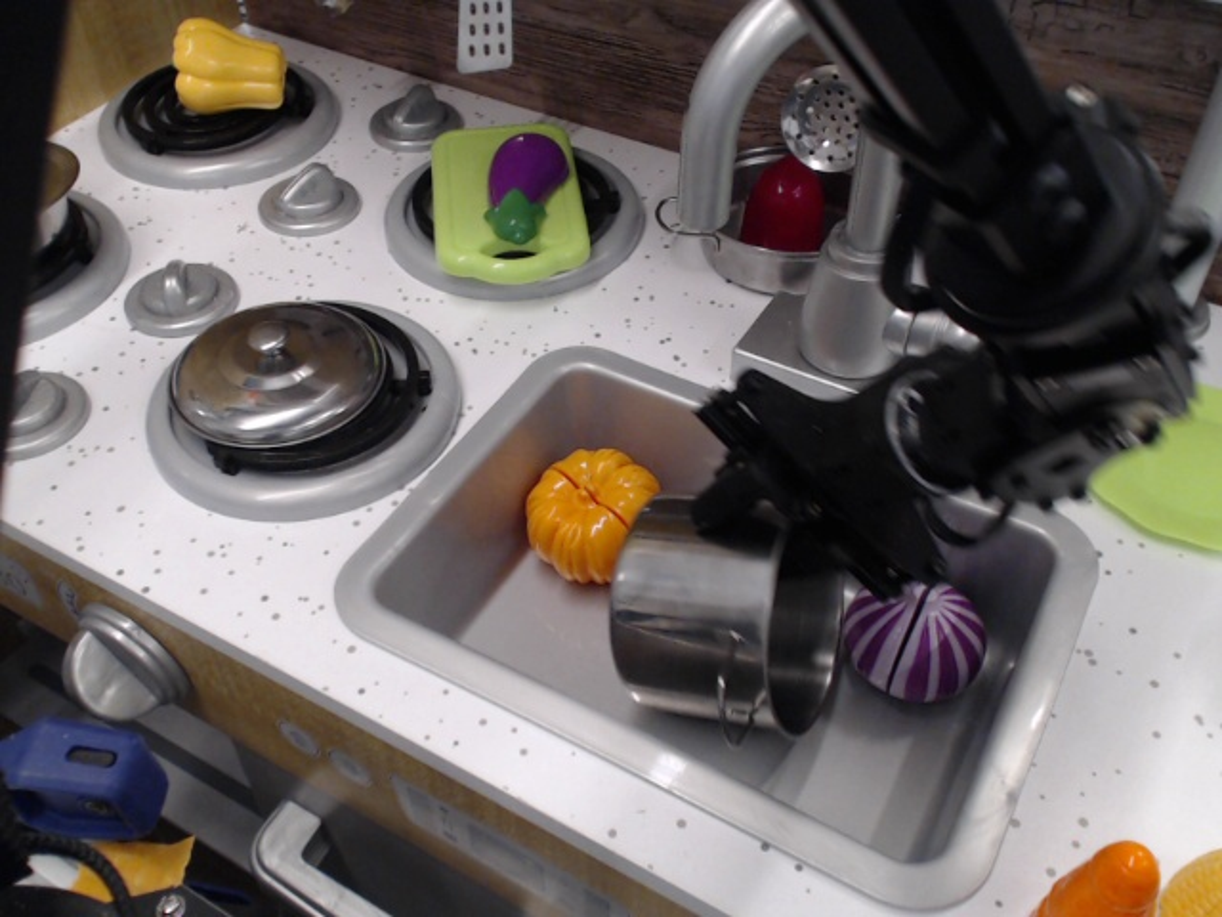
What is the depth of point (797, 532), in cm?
44.0
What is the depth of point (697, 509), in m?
0.430
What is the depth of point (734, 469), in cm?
40.3
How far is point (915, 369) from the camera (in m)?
0.375
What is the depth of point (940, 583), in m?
0.400
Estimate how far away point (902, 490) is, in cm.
36.7
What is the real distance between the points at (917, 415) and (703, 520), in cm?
10.7
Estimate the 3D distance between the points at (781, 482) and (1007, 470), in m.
0.097
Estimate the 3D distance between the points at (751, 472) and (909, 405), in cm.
6.4
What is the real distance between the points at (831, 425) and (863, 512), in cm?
3.4
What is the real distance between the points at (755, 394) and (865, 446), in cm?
4.4
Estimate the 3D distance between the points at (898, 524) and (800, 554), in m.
0.037
